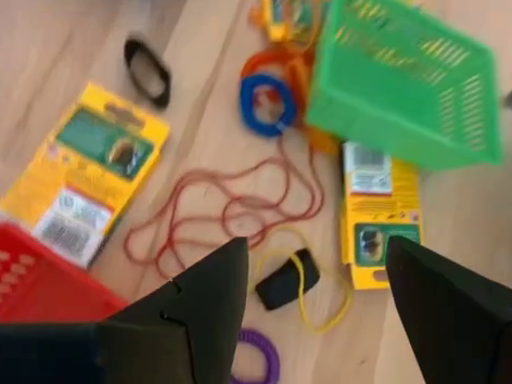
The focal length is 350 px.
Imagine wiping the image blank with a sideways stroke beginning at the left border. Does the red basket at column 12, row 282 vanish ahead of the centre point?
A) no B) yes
B) yes
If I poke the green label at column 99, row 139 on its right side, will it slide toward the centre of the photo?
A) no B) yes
A) no
